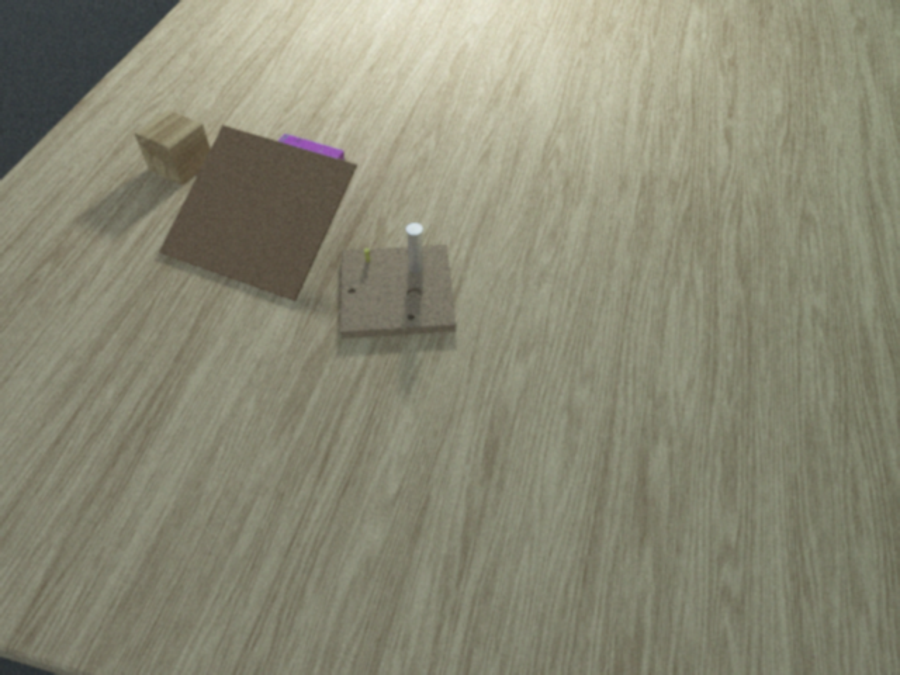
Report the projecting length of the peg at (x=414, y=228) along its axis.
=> 0.042m
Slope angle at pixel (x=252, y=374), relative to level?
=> 0°
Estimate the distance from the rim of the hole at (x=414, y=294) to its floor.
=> 0.004m
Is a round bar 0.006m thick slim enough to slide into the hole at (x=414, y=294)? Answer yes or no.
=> yes
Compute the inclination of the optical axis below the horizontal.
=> 51°
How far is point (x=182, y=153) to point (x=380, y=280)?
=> 0.231m
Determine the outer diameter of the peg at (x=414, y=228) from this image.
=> 0.012m
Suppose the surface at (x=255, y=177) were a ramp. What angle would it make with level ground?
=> 25°
